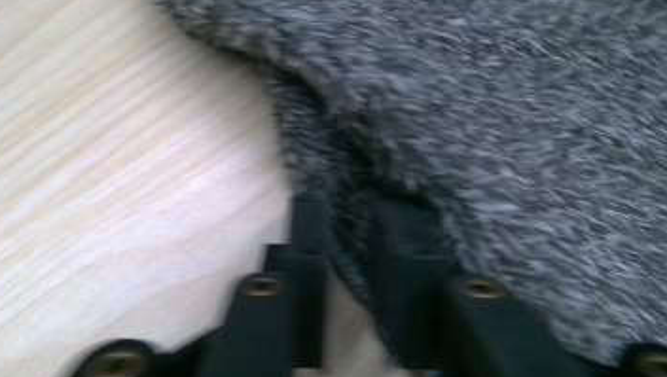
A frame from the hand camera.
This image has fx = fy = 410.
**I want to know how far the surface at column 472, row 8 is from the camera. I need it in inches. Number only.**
5.8

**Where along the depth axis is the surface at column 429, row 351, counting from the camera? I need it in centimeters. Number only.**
7.9

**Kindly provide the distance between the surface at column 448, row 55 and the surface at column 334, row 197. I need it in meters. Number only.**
0.065

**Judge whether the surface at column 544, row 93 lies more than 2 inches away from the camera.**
yes

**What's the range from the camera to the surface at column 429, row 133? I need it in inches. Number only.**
4.1

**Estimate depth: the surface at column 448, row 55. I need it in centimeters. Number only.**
13.1

